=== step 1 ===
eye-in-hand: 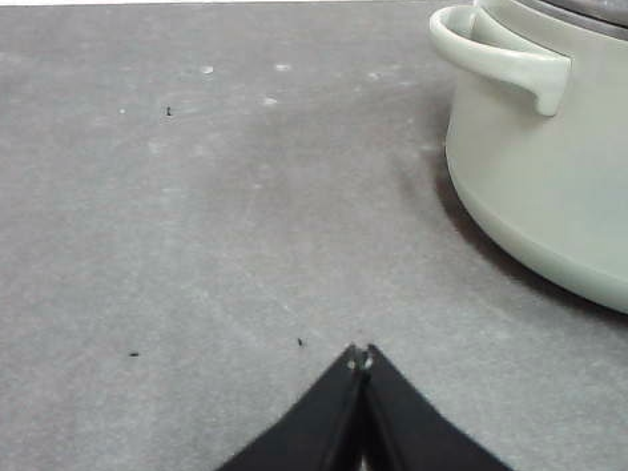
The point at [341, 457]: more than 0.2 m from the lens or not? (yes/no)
No.
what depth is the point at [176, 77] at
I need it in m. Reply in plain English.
0.516 m, roughly.
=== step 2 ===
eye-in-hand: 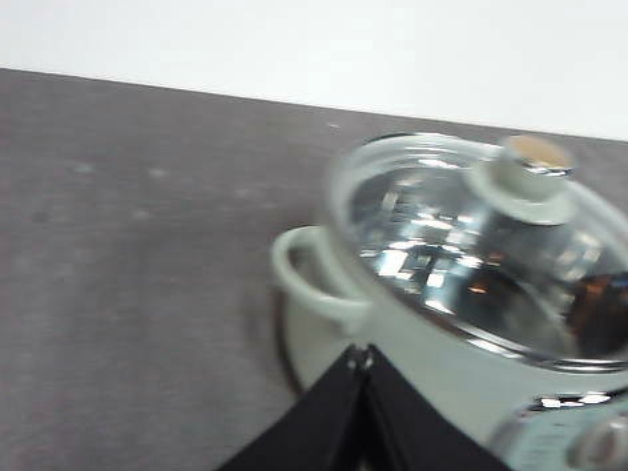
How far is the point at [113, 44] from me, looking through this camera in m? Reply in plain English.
It's roughly 0.714 m from the lens.
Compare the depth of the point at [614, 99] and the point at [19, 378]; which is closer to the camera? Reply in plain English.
The point at [19, 378] is nearer.
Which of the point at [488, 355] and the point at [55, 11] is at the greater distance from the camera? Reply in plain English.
The point at [55, 11] is the farther one.
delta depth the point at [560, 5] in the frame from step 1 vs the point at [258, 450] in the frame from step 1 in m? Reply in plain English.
0.142 m farther.
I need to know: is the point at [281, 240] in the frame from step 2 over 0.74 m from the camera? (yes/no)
No.
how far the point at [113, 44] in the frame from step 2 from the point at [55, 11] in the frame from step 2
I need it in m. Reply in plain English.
Around 0.065 m.
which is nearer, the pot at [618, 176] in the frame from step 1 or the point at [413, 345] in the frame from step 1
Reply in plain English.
Closer: the pot at [618, 176] in the frame from step 1
